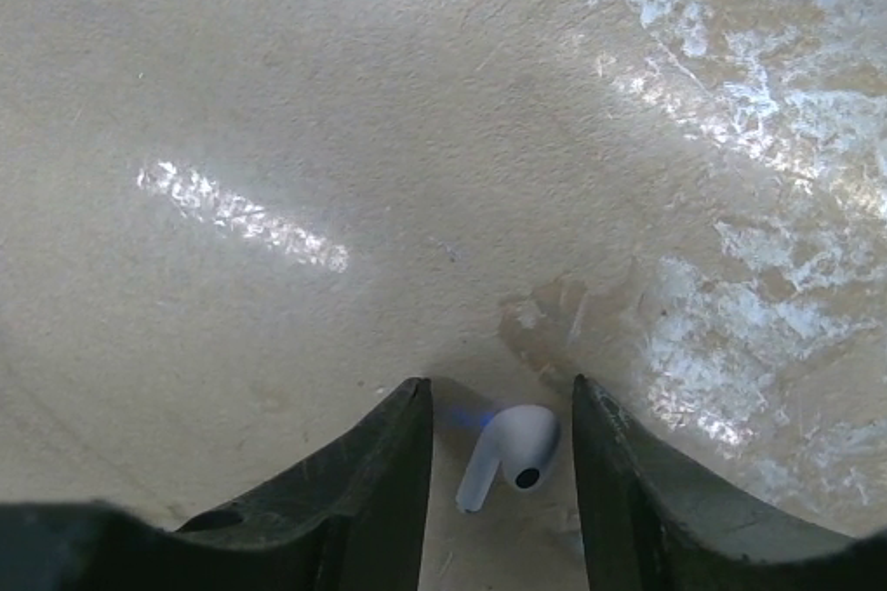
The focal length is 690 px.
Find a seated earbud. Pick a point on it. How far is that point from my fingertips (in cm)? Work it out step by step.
Where the fingertips would meet: at (501, 393), depth ~ 14.9 cm
Seated earbud: at (519, 440), depth ~ 15.3 cm
Forward = object depth - fingertip depth = 15.3 - 14.9 = 0.4 cm
Right of the fingertips ~ 0.4 cm
Down from the fingertips ~ 1.1 cm
Straight-line distance = sqrt(forward**2 + right**2 + down**2) = sqrt(0.4**2 + 0.4**2 + 1.1**2) = 1.2 cm
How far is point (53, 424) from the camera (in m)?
0.159
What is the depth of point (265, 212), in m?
0.144
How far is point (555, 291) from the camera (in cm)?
14.6
